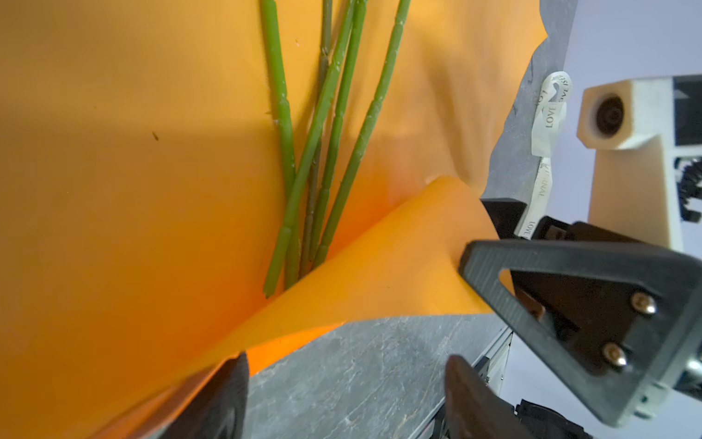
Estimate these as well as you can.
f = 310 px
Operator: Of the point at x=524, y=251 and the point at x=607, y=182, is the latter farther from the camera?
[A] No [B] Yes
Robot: B
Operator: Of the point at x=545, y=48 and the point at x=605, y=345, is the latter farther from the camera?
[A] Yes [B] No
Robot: B
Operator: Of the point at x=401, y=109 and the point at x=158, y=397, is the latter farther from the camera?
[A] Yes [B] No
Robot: B
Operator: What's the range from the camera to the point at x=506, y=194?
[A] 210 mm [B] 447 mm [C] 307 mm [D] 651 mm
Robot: B
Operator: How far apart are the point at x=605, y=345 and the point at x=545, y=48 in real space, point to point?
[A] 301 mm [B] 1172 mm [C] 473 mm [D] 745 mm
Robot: C
